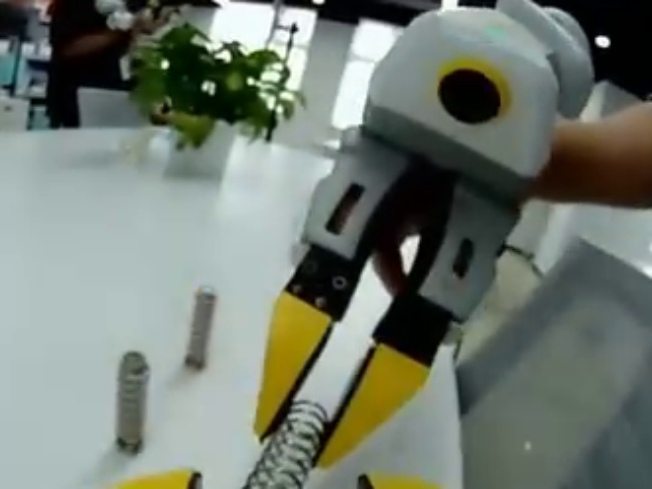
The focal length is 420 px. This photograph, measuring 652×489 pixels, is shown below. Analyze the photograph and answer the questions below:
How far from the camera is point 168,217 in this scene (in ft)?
1.797

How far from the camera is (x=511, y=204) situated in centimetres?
16.9

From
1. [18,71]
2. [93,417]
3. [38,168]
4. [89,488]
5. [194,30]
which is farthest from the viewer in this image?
[18,71]

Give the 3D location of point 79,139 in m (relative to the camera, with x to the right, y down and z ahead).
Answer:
(-0.709, -0.325, 1.043)

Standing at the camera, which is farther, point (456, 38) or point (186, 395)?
point (186, 395)

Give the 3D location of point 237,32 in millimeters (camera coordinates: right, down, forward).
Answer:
(-1096, -2802, 4895)

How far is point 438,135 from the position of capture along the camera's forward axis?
0.514ft

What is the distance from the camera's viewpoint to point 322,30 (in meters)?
4.698

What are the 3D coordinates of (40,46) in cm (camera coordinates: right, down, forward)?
(-320.5, -239.9, 360.1)

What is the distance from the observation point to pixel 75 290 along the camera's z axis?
0.306 meters

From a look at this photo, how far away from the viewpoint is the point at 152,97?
0.799m

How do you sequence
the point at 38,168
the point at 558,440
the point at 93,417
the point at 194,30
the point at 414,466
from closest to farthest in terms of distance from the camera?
the point at 93,417 → the point at 414,466 → the point at 558,440 → the point at 38,168 → the point at 194,30

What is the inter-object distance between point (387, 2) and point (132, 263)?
4.865 m

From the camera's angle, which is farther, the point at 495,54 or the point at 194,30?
the point at 194,30

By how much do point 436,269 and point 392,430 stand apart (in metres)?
0.152

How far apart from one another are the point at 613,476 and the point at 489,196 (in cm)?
22.4

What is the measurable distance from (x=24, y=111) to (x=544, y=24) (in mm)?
3487

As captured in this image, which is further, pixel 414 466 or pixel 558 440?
pixel 558 440

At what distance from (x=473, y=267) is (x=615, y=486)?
0.699 ft

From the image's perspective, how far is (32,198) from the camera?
490 millimetres

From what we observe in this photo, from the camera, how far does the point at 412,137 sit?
16.5cm

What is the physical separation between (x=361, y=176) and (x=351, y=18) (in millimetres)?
5252

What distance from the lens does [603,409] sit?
0.247 meters
